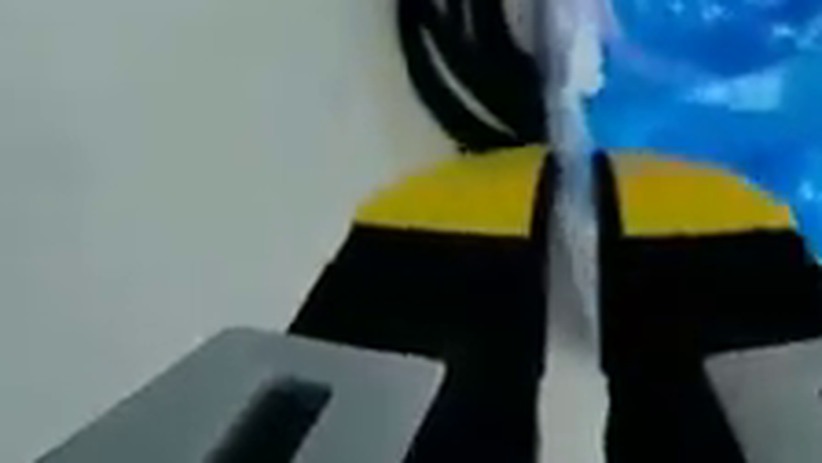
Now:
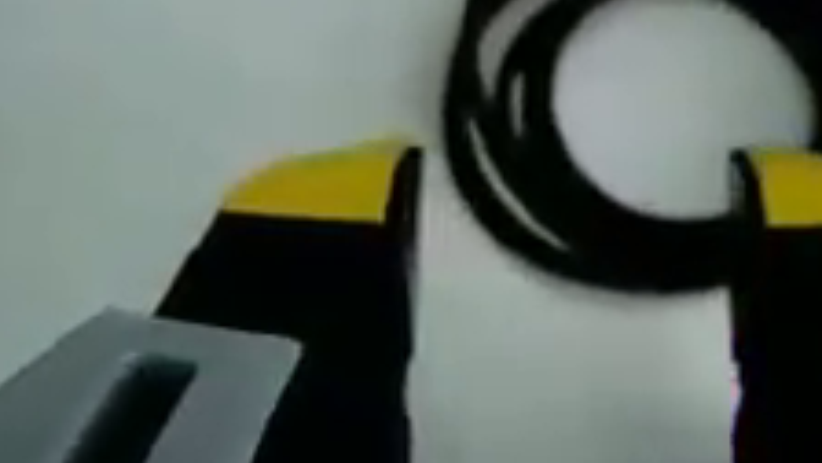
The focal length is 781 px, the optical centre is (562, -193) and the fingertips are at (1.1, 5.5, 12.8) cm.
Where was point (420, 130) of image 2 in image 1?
[376, 47]
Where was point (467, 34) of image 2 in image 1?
out of view
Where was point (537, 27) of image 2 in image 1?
out of view
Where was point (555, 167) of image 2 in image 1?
[511, 68]
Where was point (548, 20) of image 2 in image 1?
out of view
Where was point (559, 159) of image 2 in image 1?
[513, 60]
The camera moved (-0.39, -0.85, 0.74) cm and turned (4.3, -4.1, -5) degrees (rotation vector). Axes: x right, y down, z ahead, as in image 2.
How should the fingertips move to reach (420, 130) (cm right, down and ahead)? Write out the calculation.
Same point in image 1: (376, 47)
Lens distortion: too large to triangulate
Depth by eye ≈ 17.4 cm
Right of the camera ≈ -3.4 cm
Down from the camera ≈ 7.7 cm
Offset = (right, down, depth) - fingertips = (-3.4, 7.7, 17.4) - (1.1, 5.5, 12.8) = (-4.5, 2.2, 4.6) cm
Between the fingers? no
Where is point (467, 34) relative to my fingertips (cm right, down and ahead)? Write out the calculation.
Same point in image 1: out of view, so can't triangulate
Depth by eye ≈ 18.8 cm
Right of the camera ≈ -2.4 cm
Down from the camera ≈ 5.7 cm
Offset = (right, down, depth) - fingertips = (-2.4, 5.7, 18.8) - (1.1, 5.5, 12.8) = (-3.5, 0.2, 6.0) cm
Between the fingers? no
